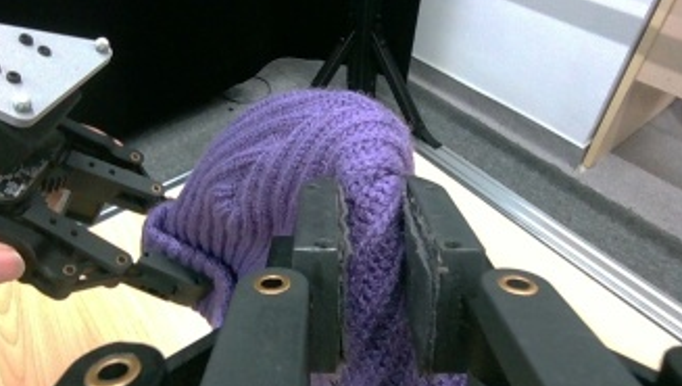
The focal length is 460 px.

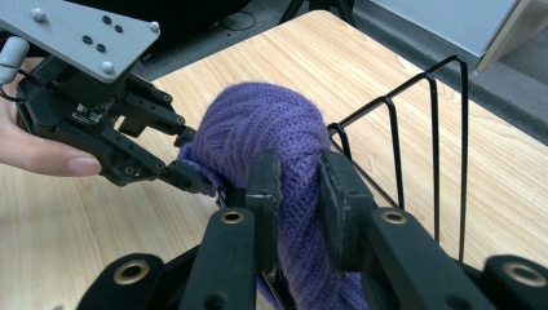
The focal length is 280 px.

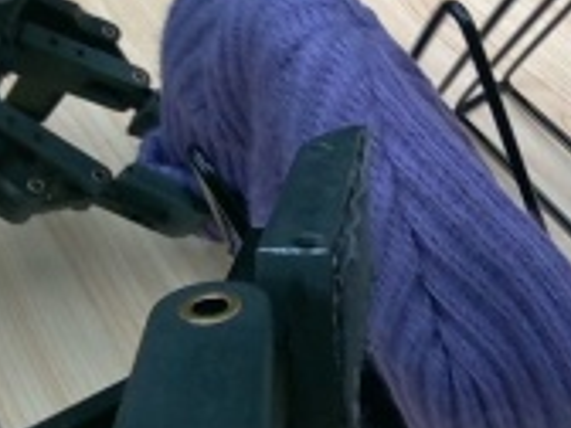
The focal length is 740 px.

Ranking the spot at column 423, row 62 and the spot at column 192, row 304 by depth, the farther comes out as the spot at column 423, row 62.
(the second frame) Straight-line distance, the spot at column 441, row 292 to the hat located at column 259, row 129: 0.095 meters.
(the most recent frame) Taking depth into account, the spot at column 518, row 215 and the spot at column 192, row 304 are 0.091 meters apart.
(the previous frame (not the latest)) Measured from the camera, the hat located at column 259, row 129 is 0.128 meters away.
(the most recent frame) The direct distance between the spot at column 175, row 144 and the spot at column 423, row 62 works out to 0.160 meters.
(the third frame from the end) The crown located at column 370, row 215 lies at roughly 0.097 meters from the camera.
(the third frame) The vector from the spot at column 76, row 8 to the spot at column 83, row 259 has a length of 0.121 meters.
